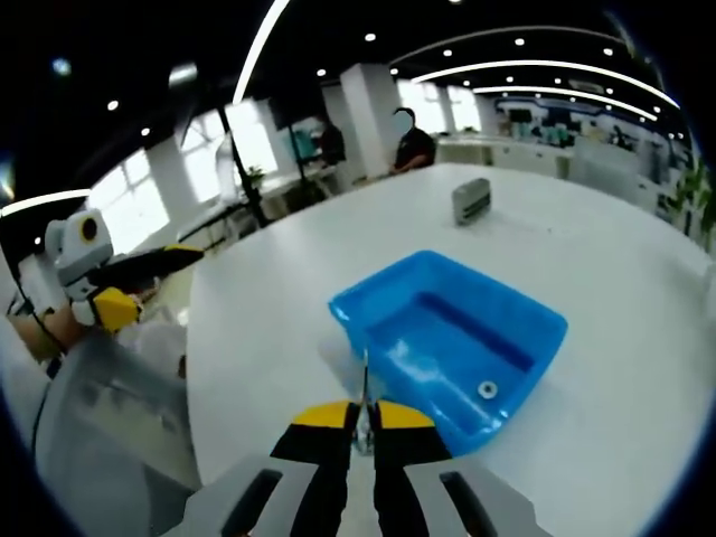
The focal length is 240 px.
Input: Work out how far the spot at 531,252 is from the camera's viewpoint. Use mm. Digits only.
Output: 288
Input: Which has the larger depth value, the spot at 255,360 or the spot at 192,184?
Output: spot at 192,184
Input: how far away is the spot at 433,395 from the camera in this shot
Use mm. Digits only.
Output: 167
Input: Looking at this photo, what's the depth of the spot at 473,241? Use mm. Digits only.
Output: 351
Input: Depth to the spot at 499,465, please. Use mm. Digits only.
Output: 104
